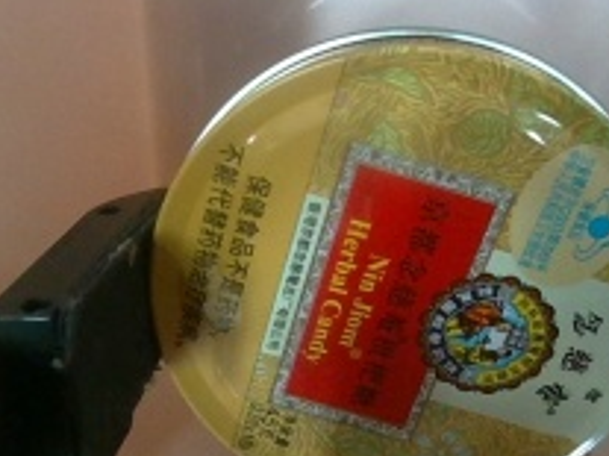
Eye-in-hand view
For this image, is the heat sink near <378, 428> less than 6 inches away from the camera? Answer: This image doesn't seem to have a heat sink in it.
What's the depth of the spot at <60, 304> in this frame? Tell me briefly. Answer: Somewhere near 2.7 inches.
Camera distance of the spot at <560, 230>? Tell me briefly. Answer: Depth: 3.0 inches.
